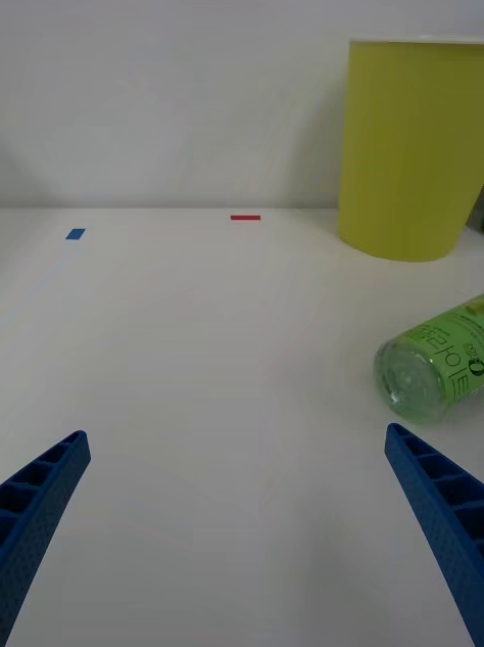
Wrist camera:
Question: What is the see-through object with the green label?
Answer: It is a bottle lying on its side.

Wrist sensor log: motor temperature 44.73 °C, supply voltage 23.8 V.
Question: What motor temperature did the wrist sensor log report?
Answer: The motor temperature was 44.73 °C.

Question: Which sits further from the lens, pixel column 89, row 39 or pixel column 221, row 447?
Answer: pixel column 89, row 39

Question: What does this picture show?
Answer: A gripper with two blue fingers faces a white surface where a bottle with a green label lies on its side near a yellow bin-like container.

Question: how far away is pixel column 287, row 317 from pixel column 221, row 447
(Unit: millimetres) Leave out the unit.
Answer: 166

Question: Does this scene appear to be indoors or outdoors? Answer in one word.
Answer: Indoors

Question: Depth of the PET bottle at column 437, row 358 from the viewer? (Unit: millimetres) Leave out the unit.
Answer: 267

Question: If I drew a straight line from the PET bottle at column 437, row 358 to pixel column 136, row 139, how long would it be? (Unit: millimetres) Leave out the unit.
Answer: 518

